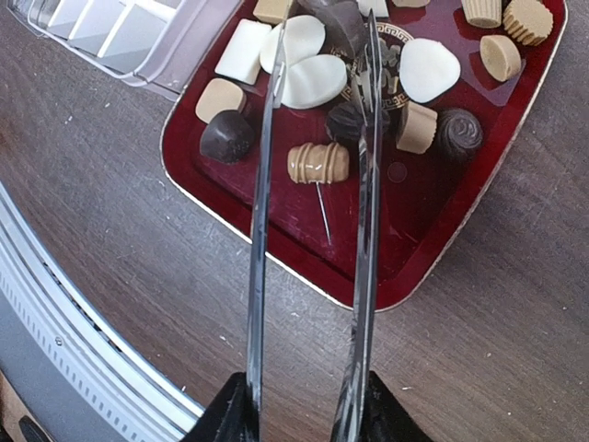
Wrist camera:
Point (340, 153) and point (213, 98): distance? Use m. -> My estimate is 0.080 metres.
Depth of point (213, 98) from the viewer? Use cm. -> 16.7 centimetres from the camera.
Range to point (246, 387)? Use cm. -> Approximately 8.3 centimetres.
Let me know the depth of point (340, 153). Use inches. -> Its depth is about 6.0 inches.
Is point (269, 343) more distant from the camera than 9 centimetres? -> yes
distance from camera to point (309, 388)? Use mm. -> Approximately 187 millimetres.
